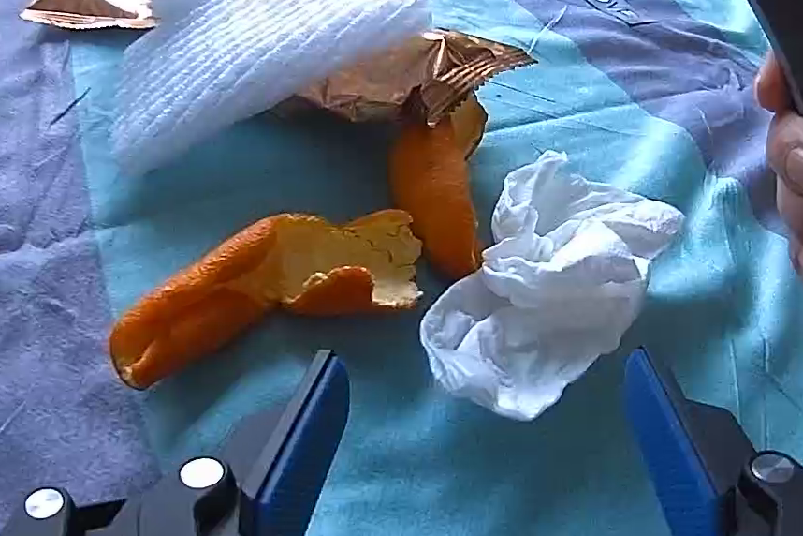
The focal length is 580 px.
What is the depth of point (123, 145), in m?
0.161
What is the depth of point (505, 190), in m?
0.173
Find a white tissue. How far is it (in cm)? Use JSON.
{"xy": [552, 298], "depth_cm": 15.2}
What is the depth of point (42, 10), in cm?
20.5
